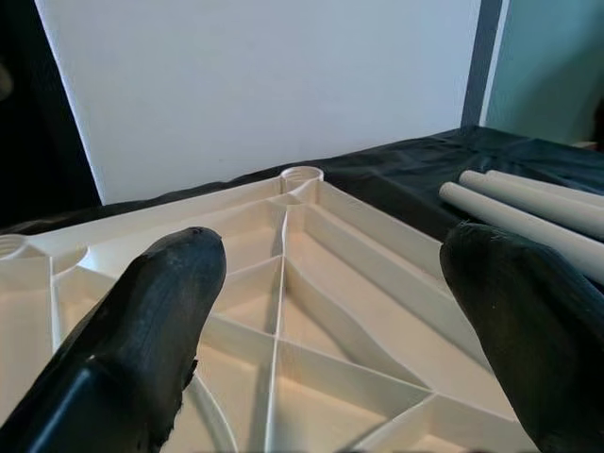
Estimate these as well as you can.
camera to point (199, 131) longer than camera to point (325, 406)?
[A] Yes [B] No
A
Can you tell how far point (239, 396) is from the camera?
[A] 15.7 centimeters [B] 22.0 centimeters
B
How far off is point (325, 406) from point (199, 131)?
[A] 49.4 centimeters [B] 83.7 centimeters
A
Between point (305, 100) and point (137, 286), what's closest to the camera?
[A] point (137, 286) [B] point (305, 100)
A
